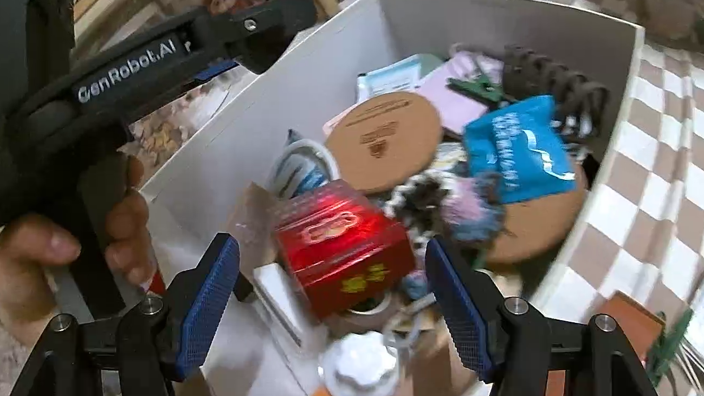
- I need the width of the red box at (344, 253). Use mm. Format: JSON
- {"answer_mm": 55}
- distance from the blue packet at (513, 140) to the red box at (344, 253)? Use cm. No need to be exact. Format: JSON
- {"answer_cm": 12}
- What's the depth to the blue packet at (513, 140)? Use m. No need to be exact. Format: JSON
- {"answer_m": 0.18}
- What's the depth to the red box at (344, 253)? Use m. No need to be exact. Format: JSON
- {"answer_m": 0.15}
